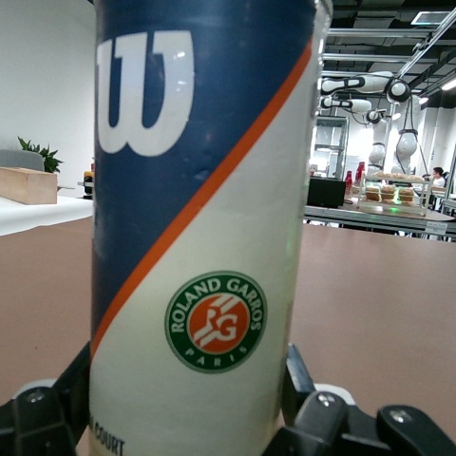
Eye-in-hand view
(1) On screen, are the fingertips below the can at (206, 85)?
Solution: yes
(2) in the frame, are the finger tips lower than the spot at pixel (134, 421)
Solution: no
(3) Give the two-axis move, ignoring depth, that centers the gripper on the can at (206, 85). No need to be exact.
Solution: 0.01m to the right and 0.10m up
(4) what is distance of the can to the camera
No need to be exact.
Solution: 0.09m
